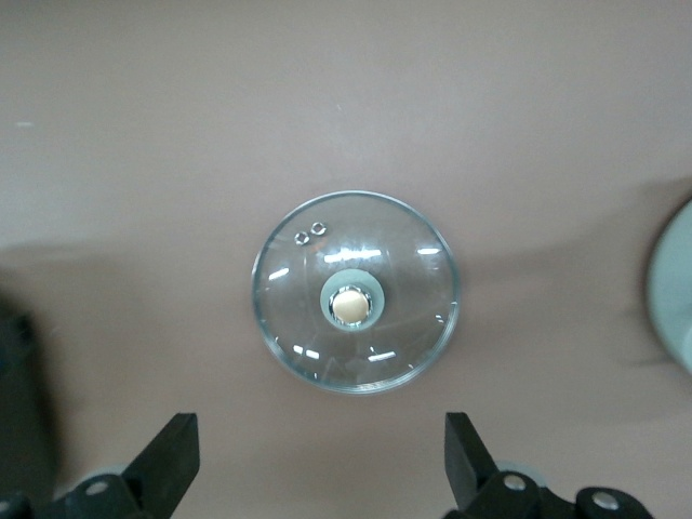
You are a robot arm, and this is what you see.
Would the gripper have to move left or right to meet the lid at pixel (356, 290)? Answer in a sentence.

To bring the tool in line with the lid at pixel (356, 290), nudge it right.

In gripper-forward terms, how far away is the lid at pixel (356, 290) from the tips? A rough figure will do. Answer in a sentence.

Measured along the approach axis, the fingertips are short of the lid at pixel (356, 290) by 286mm.

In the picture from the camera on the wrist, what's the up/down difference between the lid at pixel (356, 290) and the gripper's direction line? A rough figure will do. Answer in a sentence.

In tool coordinates, the vertical delta from the gripper's pointing axis to the lid at pixel (356, 290) is 9mm up.

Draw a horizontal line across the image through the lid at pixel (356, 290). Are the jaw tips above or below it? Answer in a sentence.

The jaw tips appear below the lid at pixel (356, 290) in the image.

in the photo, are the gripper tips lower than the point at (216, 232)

Yes.

